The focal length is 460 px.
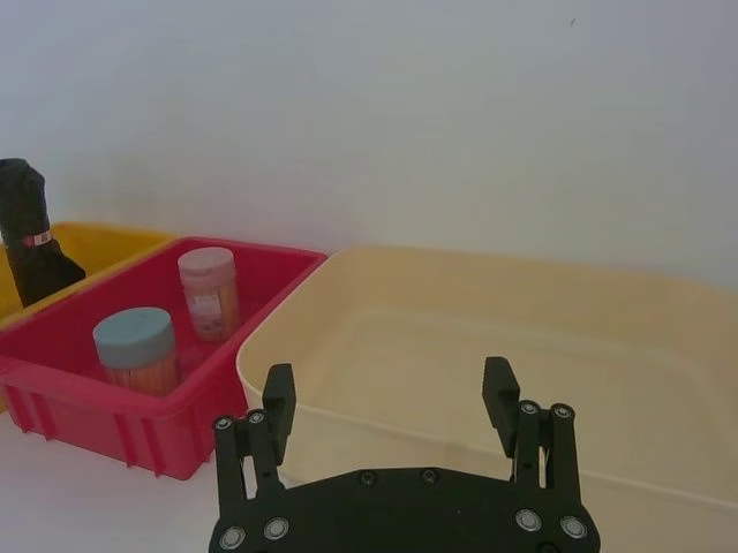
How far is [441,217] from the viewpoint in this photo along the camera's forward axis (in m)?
0.44

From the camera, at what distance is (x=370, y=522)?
3.96 inches

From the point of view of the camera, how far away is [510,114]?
378 millimetres

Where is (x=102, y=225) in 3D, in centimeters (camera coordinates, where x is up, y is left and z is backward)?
(6.1, 31.9, -53.4)

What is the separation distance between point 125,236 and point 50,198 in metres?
0.14

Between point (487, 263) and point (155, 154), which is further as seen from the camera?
point (155, 154)

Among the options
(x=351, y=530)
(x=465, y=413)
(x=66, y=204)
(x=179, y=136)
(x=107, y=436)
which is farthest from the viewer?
(x=66, y=204)

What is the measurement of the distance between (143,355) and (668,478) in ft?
1.16

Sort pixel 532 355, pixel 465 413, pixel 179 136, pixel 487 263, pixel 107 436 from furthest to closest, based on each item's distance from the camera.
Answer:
pixel 179 136, pixel 487 263, pixel 532 355, pixel 465 413, pixel 107 436

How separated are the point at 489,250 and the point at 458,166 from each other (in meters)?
0.09

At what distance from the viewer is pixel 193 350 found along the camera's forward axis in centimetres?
42.0

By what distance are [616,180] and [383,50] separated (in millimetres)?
225

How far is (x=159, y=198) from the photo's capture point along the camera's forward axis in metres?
0.52

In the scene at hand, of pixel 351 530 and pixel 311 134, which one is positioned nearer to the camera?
pixel 351 530

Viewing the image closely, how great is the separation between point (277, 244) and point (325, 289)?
109 millimetres

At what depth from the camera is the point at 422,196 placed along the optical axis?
0.43m

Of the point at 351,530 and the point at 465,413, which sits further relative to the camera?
the point at 465,413

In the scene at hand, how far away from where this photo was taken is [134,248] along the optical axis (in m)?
0.51

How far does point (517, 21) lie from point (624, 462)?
0.33 meters

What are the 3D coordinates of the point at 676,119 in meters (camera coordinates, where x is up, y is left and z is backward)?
(0.120, -0.232, -0.341)

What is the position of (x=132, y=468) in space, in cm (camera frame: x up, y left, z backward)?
(-13.0, 16.2, -30.4)

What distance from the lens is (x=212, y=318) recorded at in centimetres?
41.9

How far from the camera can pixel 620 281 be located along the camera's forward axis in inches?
15.77
